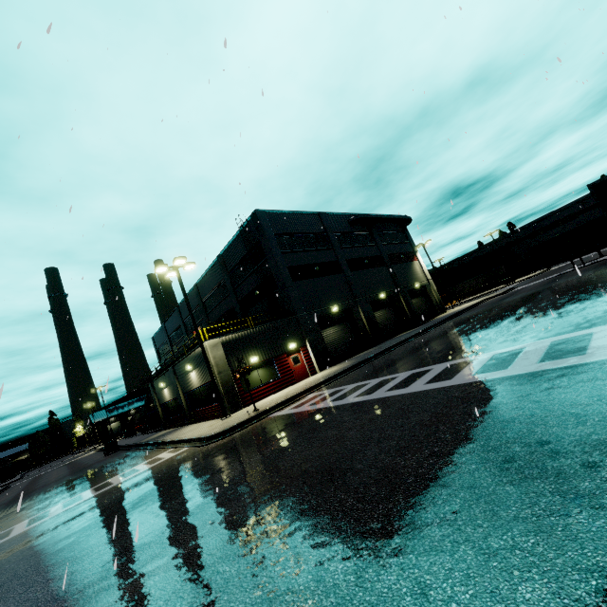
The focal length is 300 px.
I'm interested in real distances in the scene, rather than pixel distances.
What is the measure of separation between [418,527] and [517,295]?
2888 cm

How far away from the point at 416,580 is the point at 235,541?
2747mm

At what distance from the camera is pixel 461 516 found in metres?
2.97

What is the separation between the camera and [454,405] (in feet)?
19.8

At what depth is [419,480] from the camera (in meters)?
3.89

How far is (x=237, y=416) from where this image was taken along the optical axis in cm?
1638

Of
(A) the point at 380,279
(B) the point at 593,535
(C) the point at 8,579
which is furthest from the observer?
(A) the point at 380,279

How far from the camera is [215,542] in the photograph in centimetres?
436

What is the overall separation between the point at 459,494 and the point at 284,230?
26374mm

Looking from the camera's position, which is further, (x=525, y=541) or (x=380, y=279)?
(x=380, y=279)

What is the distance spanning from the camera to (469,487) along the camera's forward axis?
335 cm

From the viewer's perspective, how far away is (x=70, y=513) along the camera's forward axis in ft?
33.4

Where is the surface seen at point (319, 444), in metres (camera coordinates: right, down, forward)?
(0.36, 3.24, 6.99)

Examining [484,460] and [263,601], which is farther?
[484,460]

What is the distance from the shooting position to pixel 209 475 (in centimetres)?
805

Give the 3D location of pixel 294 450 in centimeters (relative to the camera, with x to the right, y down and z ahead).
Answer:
(-22, 353, 731)

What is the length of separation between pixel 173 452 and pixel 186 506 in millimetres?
9571

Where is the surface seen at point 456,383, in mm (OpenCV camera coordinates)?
(3758, 1966, 7445)

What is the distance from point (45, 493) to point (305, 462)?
2226cm

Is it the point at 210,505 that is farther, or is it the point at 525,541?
the point at 210,505

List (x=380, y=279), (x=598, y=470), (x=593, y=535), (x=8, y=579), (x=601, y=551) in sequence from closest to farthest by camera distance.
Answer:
1. (x=601, y=551)
2. (x=593, y=535)
3. (x=598, y=470)
4. (x=8, y=579)
5. (x=380, y=279)

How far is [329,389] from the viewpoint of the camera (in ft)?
49.1

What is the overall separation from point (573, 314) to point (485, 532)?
34.2 ft
